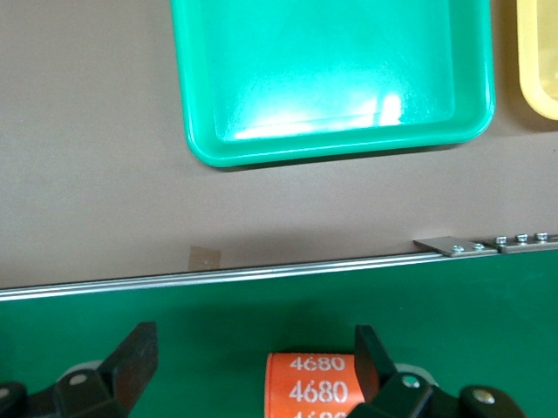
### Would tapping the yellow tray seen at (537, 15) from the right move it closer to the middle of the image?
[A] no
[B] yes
[B]

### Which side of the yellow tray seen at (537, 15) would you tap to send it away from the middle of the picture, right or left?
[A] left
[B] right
[A]

